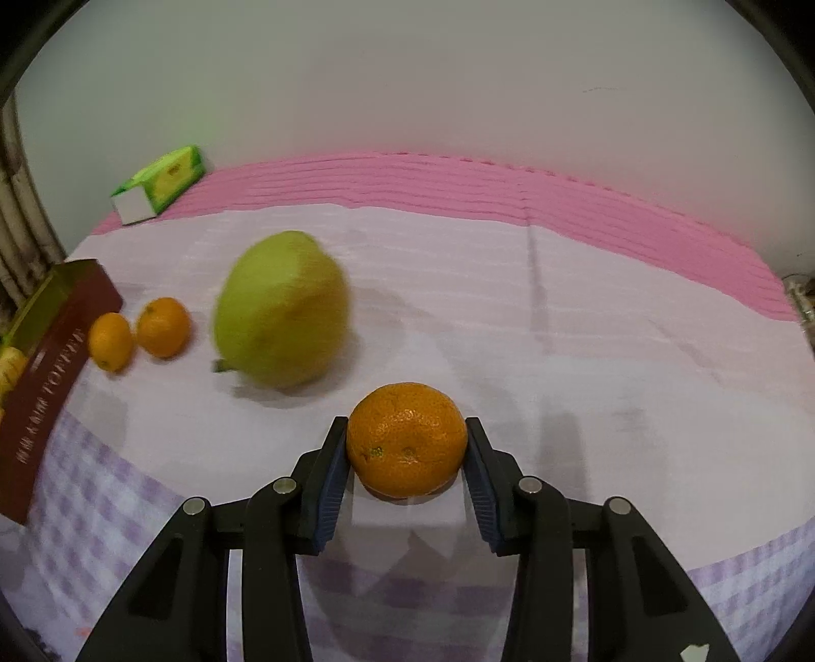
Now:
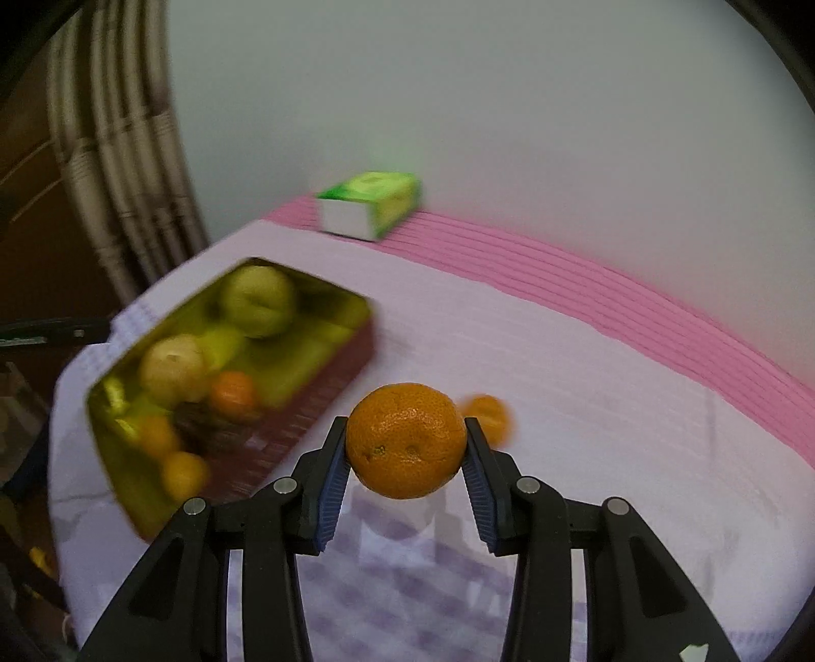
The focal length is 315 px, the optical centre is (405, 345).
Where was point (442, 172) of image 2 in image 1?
[213, 131]
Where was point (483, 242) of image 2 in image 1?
[248, 177]
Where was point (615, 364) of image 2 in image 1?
[358, 230]
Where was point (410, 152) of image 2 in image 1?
[185, 126]
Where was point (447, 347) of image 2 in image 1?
[173, 276]
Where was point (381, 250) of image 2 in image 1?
[158, 221]
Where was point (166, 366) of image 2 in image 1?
out of view
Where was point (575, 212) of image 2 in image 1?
[333, 112]
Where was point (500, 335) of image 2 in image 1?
[224, 247]
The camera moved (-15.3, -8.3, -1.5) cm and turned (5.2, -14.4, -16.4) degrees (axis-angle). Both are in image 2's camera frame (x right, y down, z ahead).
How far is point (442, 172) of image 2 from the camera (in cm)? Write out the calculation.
Match in image 1: (213, 131)
Lens distortion: too large to triangulate
Depth ≈ 41.0 cm
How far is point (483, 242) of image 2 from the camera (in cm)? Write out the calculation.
Match in image 1: (248, 177)
Lens distortion: too large to triangulate
Depth ≈ 39.4 cm
